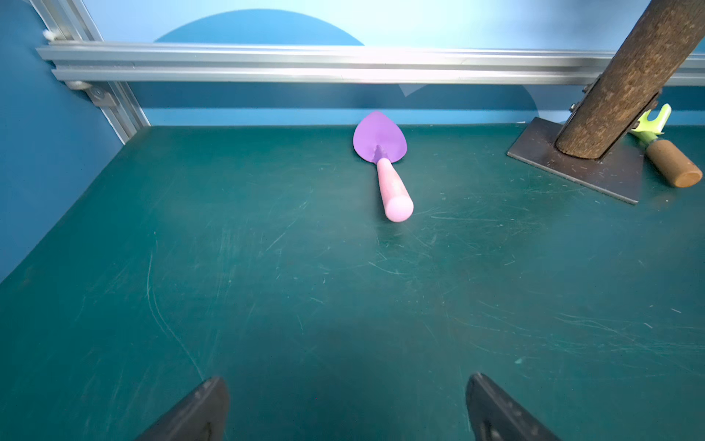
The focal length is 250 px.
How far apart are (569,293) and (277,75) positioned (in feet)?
1.248

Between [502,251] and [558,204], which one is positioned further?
[558,204]

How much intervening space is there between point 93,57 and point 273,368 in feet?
1.217

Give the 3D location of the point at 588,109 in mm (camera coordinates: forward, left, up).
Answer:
(303, -294, 138)

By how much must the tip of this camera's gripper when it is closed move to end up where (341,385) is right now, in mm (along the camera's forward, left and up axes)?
(72, 6, -49)

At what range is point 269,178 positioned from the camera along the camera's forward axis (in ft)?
0.989

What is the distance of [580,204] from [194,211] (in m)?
0.434

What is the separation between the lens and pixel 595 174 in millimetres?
305

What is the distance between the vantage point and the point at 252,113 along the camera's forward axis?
384 mm

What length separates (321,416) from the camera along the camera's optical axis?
15.5 centimetres

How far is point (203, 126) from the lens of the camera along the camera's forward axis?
1.218 feet

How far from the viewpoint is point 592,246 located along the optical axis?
0.246 meters

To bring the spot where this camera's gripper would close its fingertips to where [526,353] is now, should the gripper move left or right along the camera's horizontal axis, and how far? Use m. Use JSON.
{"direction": "right", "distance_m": 0.132}

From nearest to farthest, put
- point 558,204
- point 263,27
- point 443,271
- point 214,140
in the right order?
point 443,271 < point 558,204 < point 263,27 < point 214,140

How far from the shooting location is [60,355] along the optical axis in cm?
17.7

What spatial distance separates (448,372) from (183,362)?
0.621 ft

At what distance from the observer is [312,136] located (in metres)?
0.357

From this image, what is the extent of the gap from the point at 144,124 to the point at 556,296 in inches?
21.68

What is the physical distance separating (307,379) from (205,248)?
153 mm

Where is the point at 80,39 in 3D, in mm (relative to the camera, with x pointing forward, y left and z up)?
(283, 310, 203)

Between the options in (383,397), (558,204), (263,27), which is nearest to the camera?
(383,397)

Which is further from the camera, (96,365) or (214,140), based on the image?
(214,140)

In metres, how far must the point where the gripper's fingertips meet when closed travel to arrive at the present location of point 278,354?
0.106

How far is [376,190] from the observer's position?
0.291 metres

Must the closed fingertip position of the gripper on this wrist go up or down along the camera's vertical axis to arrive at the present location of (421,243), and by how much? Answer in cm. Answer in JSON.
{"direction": "up", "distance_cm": 3.6}

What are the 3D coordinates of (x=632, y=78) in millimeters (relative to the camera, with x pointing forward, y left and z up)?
(262, -301, 150)

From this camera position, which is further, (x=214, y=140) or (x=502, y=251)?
(x=214, y=140)
